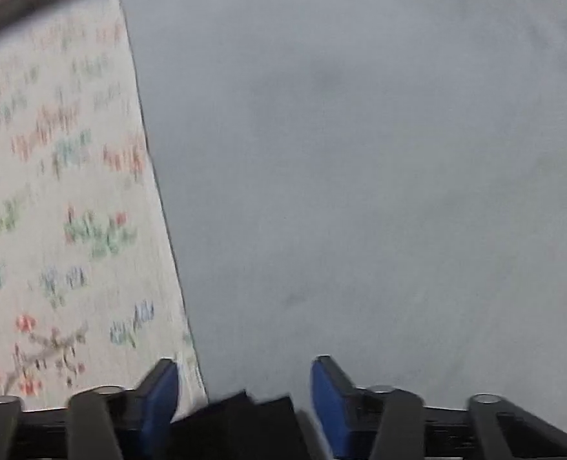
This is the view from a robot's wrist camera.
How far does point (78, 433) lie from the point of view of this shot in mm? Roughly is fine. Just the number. 70
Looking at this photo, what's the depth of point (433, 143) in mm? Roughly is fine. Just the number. 243
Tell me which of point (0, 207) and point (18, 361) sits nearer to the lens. point (18, 361)
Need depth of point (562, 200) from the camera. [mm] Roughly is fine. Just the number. 206
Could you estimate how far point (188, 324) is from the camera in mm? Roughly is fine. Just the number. 199
